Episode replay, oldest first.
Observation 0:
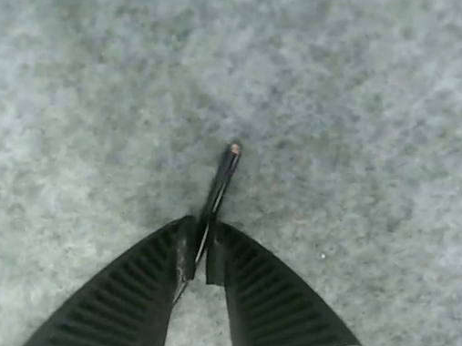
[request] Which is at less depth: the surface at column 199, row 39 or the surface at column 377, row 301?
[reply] The surface at column 199, row 39.
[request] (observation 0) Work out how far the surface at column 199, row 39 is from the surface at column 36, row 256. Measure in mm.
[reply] Roughly 91 mm.
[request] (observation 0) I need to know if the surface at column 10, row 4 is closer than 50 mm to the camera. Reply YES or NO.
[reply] NO.
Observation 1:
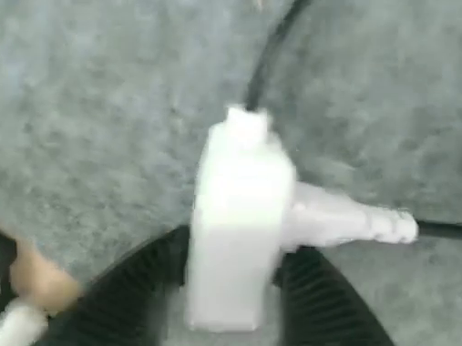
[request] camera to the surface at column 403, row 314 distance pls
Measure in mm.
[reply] Roughly 158 mm.
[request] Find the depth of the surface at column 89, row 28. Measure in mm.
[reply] Roughly 106 mm.
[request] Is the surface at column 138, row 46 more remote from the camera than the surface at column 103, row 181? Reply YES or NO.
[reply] NO.
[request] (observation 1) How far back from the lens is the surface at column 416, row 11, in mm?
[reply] Roughly 102 mm.
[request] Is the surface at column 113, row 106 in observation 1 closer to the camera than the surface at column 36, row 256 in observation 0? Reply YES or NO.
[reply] YES.
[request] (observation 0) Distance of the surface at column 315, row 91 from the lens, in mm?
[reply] Roughly 113 mm.
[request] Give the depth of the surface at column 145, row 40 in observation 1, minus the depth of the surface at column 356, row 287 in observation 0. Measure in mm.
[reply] -30 mm.
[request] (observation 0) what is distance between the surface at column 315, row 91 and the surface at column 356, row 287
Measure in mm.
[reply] Roughly 66 mm.
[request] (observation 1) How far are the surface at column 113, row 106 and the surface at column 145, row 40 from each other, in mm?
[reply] Roughly 22 mm.
